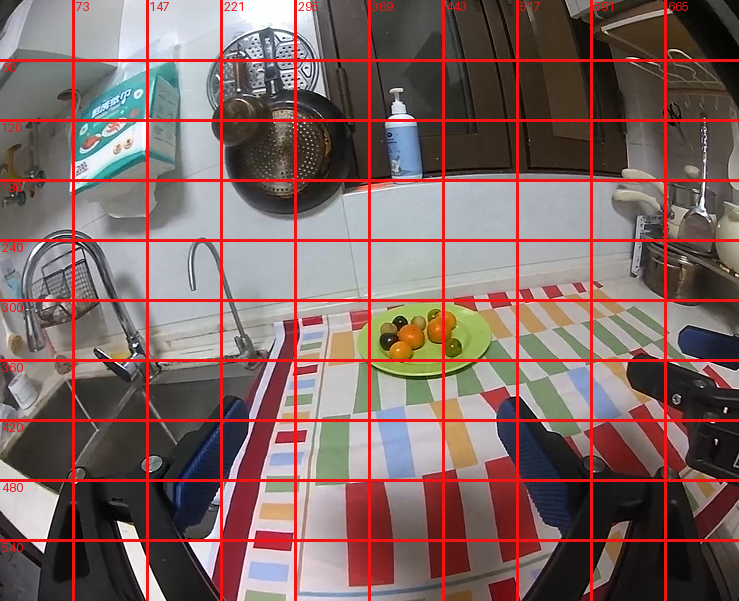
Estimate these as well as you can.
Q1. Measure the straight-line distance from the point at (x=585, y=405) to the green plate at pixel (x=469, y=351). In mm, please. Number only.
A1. 194

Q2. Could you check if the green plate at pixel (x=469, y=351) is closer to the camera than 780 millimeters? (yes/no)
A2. yes

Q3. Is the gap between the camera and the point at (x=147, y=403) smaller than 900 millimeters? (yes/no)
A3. yes

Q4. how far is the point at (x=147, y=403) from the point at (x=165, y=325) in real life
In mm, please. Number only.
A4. 206

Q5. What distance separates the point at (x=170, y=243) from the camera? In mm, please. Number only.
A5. 544

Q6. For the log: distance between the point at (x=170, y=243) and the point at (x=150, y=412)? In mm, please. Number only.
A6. 341

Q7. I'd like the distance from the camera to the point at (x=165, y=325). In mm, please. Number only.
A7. 618

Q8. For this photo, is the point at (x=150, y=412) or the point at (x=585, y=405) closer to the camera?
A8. point at (x=585, y=405)

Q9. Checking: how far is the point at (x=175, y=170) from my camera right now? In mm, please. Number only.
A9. 486

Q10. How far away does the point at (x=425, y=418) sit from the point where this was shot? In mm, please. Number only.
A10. 358

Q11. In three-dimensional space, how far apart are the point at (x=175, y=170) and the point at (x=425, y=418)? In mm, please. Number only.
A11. 616

